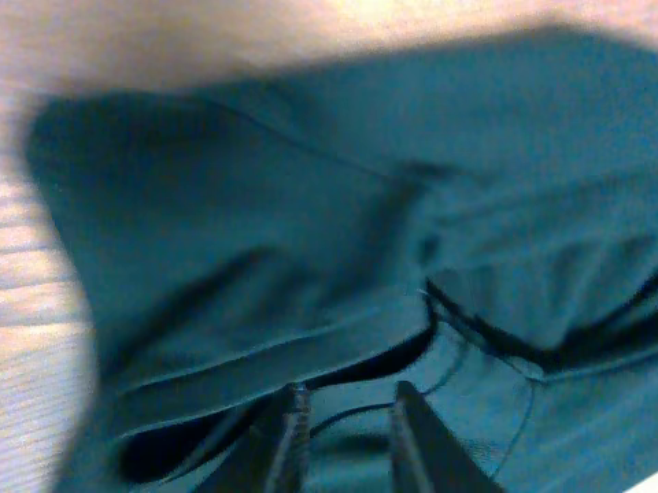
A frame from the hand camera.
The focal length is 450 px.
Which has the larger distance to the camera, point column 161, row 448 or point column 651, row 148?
point column 651, row 148

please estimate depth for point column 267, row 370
approx. 7.3 in

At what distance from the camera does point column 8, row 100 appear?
approx. 7.4 in

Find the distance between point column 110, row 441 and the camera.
approx. 7.6 in

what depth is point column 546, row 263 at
approx. 9.0 in

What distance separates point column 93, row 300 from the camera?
approx. 7.7 in

